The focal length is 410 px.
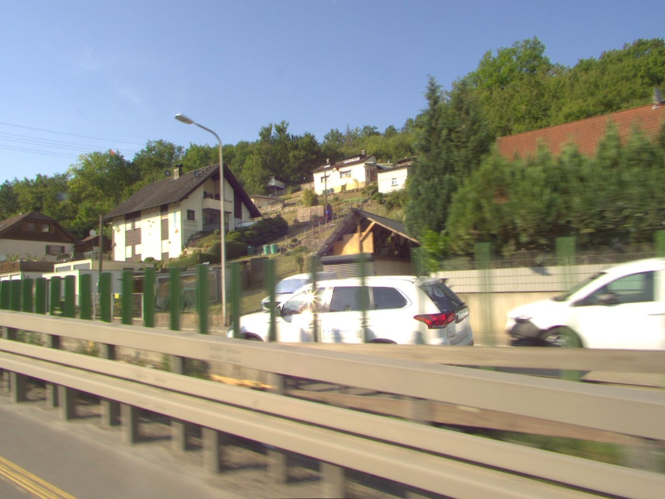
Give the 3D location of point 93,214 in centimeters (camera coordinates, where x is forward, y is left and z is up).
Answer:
(7478, 4479, 630)

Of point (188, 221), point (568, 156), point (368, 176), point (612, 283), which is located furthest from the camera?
point (368, 176)

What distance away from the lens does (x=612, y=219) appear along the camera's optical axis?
31.1 feet

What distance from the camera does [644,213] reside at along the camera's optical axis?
9.08m

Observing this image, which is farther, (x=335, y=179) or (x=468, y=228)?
(x=335, y=179)

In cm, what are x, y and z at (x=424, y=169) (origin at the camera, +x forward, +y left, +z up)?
(1662, -369, 308)

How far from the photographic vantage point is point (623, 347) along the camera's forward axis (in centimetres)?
713

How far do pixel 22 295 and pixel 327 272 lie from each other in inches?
541

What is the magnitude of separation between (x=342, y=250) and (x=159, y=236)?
91.7 feet

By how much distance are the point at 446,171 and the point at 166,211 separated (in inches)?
1309

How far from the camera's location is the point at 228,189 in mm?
46127

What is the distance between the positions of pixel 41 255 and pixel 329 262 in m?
49.2

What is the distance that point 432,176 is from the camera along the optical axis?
1644cm

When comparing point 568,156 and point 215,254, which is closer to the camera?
point 568,156

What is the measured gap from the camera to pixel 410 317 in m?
5.91

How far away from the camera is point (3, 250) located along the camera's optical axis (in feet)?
159

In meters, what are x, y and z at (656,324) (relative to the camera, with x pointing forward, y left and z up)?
(6.90, -5.31, -1.19)

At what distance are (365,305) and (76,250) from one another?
62692 mm

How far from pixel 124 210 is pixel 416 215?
1529 inches

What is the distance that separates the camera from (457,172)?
16657mm

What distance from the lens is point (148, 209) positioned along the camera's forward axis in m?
43.1

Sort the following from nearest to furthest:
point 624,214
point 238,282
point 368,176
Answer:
1. point 238,282
2. point 624,214
3. point 368,176

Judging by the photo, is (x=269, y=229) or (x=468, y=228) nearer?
(x=468, y=228)
